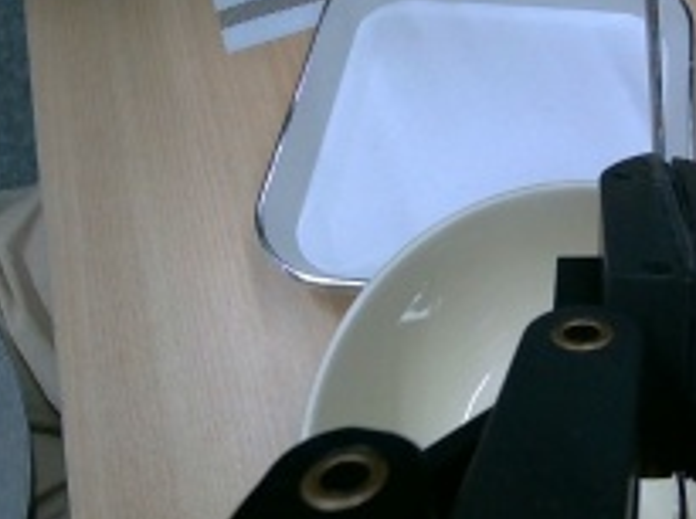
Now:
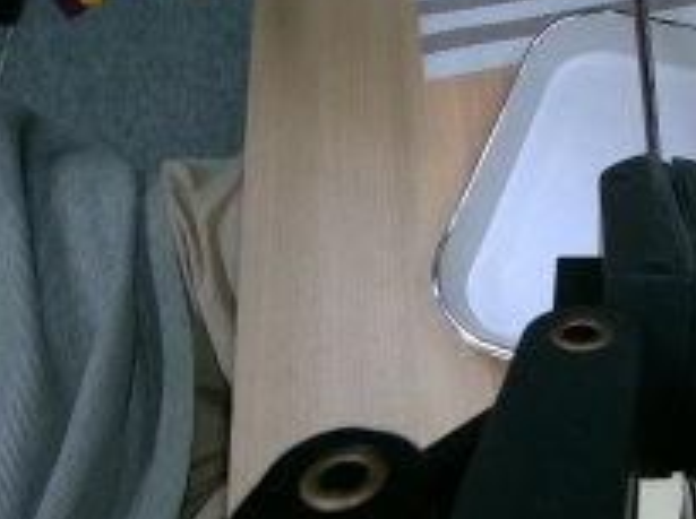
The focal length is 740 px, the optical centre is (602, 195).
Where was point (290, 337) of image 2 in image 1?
[116, 323]
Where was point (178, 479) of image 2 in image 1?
[18, 515]
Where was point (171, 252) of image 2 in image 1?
out of view
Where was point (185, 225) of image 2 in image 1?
out of view
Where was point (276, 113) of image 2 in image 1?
[68, 109]
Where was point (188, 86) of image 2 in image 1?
out of view
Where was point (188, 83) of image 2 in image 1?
out of view
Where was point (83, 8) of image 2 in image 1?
out of view
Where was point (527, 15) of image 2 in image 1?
out of view
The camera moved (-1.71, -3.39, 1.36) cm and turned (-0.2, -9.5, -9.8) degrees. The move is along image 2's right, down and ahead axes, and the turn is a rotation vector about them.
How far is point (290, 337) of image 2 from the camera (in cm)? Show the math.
In image 1: (116, 323)
Lens distortion: small
Corrected for the turn = (116, 323) rotated by (0.2, 9.5, 9.8) degrees = (263, 242)
Shift in y = 242 - 337 = -95 px
Pixels from centre = 242 - 195 = 47 px
Depth = (focal length × move down - pixels from centre × move ahead) / shift = (740 × (-3.39) - 47 × 1.36) / (-95) = (-2508.6 - 63.92) / (-95) = -2572.52 / (-95) = 27.1 cm
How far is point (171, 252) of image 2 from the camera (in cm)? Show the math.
In image 1: out of view, so can't triangulate
Depth ≈ 35.2 cm
